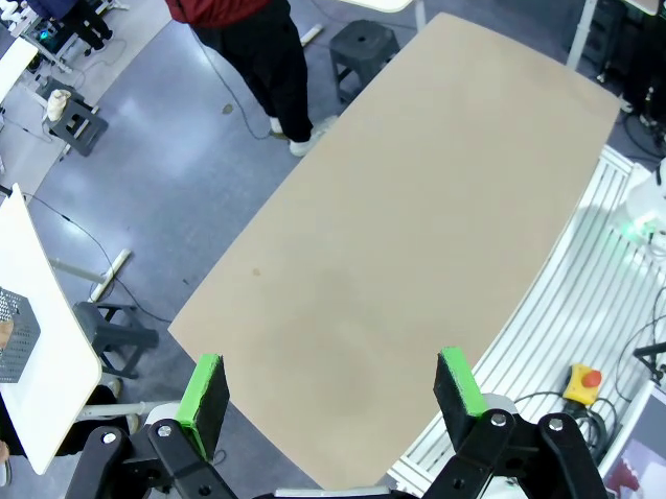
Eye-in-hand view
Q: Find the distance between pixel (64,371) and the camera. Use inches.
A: 36.4 in
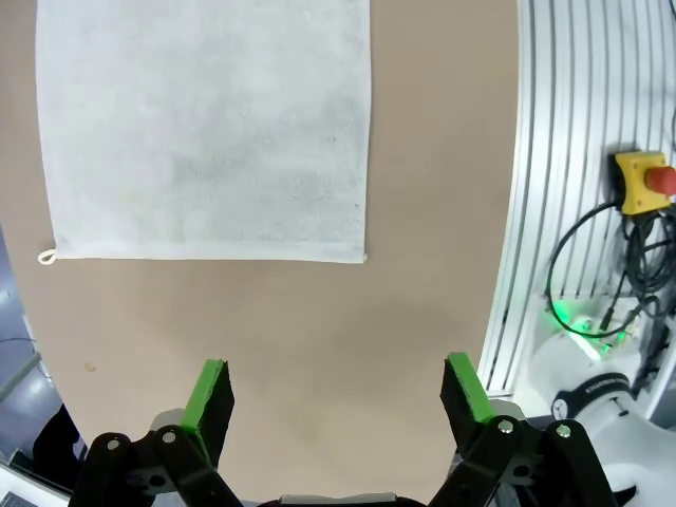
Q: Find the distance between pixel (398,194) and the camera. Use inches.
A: 12.9 in
